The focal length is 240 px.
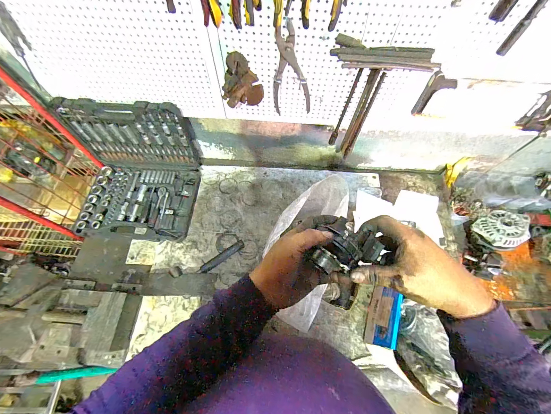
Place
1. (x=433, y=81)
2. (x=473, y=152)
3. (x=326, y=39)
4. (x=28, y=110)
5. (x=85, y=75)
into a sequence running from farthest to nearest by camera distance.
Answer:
(x=473, y=152), (x=28, y=110), (x=85, y=75), (x=433, y=81), (x=326, y=39)

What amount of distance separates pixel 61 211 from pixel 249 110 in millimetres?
767

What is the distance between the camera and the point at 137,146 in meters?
0.85

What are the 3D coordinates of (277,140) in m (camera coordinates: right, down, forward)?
(0.006, -0.242, 0.882)

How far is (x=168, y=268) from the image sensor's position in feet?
2.64

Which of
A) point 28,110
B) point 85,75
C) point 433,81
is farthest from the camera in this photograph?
point 28,110

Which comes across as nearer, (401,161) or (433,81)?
(433,81)

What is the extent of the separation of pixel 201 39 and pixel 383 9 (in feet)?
1.26

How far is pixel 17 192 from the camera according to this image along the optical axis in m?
0.81

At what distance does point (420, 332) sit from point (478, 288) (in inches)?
17.30

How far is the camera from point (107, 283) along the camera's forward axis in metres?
0.77

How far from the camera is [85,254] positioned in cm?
80.9

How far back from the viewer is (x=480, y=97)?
618mm

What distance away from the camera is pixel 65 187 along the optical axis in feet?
2.85

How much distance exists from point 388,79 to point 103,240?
3.225ft

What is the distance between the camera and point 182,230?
33.27 inches

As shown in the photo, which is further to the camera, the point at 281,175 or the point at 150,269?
the point at 281,175

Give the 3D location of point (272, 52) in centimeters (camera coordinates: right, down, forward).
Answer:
(-0.6, -35.5, 56.0)

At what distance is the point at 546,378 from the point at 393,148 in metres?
0.78

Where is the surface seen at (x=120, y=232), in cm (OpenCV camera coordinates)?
(-53.0, 8.8, 83.1)

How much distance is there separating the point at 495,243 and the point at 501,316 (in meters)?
0.76

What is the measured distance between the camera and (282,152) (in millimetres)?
943
